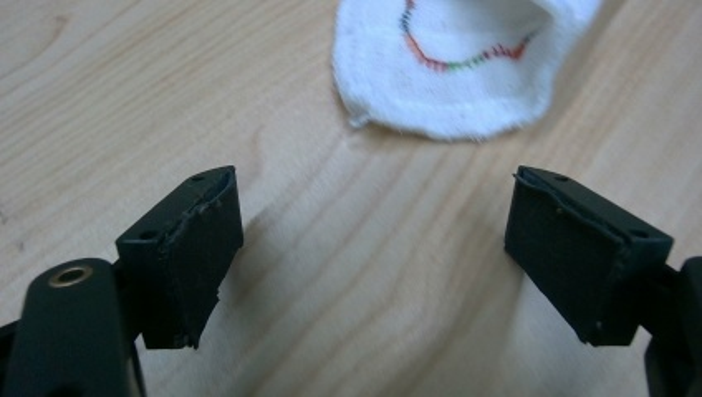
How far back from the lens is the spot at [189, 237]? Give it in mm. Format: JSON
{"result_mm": 67}

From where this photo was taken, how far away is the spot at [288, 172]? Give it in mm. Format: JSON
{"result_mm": 111}

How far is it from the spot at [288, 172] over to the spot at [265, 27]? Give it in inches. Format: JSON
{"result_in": 2.6}

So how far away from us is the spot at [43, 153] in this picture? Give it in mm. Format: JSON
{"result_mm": 113}

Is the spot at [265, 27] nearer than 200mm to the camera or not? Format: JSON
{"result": true}

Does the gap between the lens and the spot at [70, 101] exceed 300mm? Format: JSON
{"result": false}

